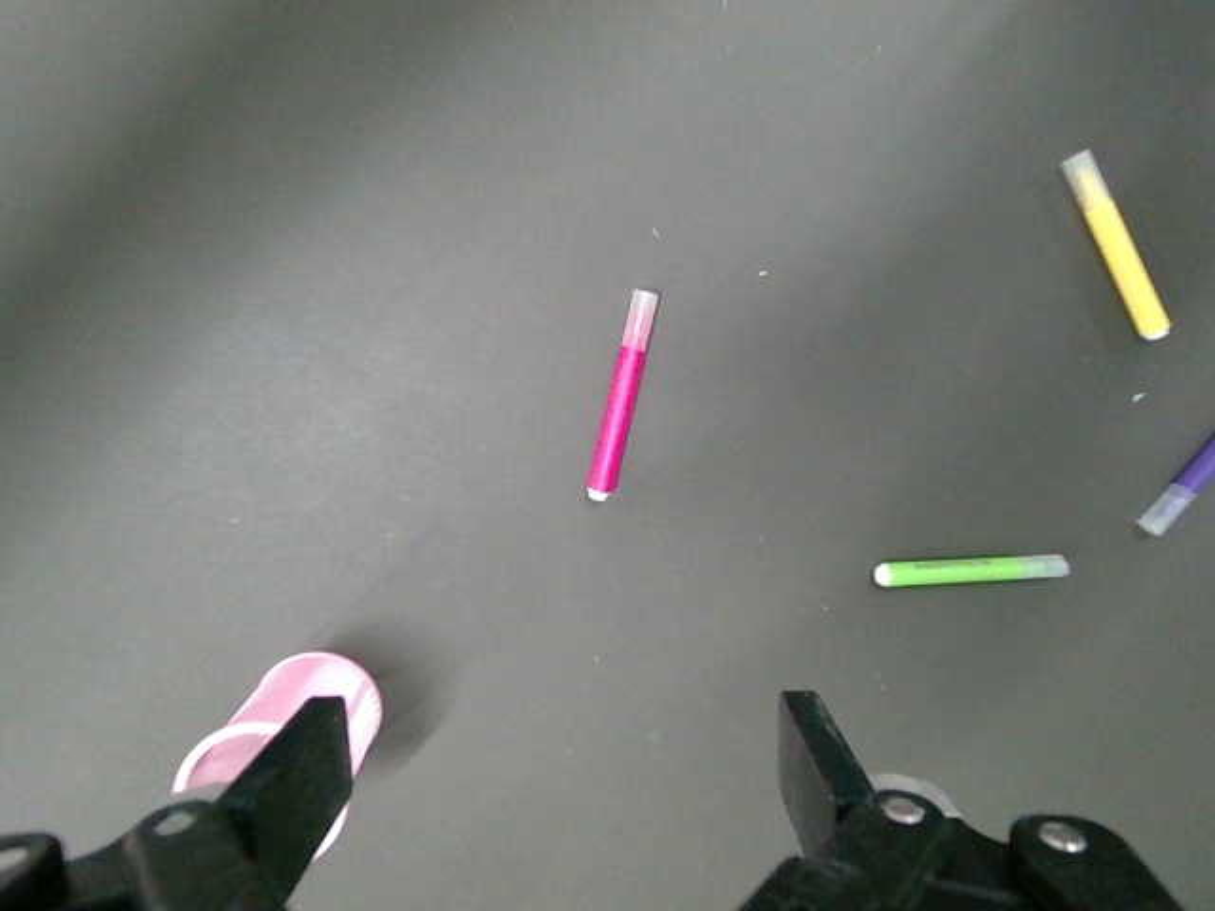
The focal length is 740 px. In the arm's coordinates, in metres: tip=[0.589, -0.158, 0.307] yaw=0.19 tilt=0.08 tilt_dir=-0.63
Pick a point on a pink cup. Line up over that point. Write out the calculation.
Pink cup: at (306, 674)
Going straight down, the gripper lands at: (570, 488)
Error right in the image ≈ -0.167 m
Error up in the image ≈ -0.107 m
Image right, in the arm's axes = (cos(yaw), sin(yaw)) = (cos(0.19), sin(0.19)) = (0.982, 0.189)
Image up, in the arm's axes = (-sin(yaw), cos(yaw)) = (-0.189, 0.982)
Move = error right × image right + error up × image up = -0.167 × (0.982, 0.189) + (-0.107) × (-0.189, 0.982) = (-0.144, -0.137) m
Target = tip + move = (0.589, -0.158) + (-0.144, -0.137) = (0.445, -0.295) m
Distance to move = √((-0.144)² + (-0.137)²) = 0.199 m
Already lined up (within 0.02 m)? 0.199 ≥ 0.02, so no
